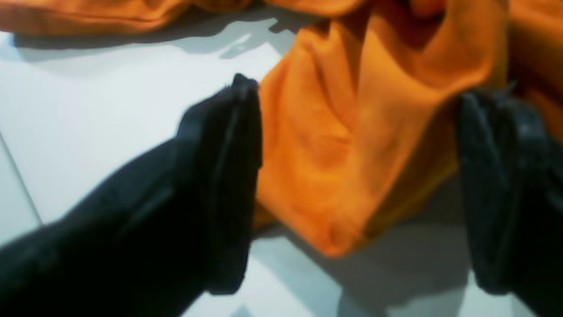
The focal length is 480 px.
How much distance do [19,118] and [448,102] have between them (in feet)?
0.598

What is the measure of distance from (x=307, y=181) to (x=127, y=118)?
90 mm

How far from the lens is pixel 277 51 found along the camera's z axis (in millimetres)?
204

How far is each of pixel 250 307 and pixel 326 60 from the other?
8.7 centimetres

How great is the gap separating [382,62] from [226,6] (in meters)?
0.110

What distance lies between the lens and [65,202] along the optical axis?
7.74 inches

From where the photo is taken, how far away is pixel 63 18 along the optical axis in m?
0.224

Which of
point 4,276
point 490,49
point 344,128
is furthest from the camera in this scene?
point 344,128

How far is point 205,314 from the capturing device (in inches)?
6.50

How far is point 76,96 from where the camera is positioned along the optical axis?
218mm

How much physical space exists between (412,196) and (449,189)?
0.035 m

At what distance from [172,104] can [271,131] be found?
56 millimetres

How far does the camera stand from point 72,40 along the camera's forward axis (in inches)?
9.15

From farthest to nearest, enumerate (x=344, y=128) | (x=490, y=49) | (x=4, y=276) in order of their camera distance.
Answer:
1. (x=344, y=128)
2. (x=490, y=49)
3. (x=4, y=276)

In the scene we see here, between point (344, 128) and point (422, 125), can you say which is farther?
point (344, 128)

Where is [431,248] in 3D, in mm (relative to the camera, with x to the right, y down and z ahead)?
(51, 31, 155)

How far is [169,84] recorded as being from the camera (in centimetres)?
20.9

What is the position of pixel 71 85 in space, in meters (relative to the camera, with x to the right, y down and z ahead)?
(-0.088, -0.031, 0.221)

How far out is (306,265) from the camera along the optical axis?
163 millimetres

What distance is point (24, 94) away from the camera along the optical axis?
0.225 meters

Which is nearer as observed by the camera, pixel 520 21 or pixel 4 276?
pixel 4 276

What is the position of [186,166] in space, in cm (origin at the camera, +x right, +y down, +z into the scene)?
(-1.5, 0.1, 8.2)

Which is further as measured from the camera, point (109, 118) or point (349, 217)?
point (109, 118)
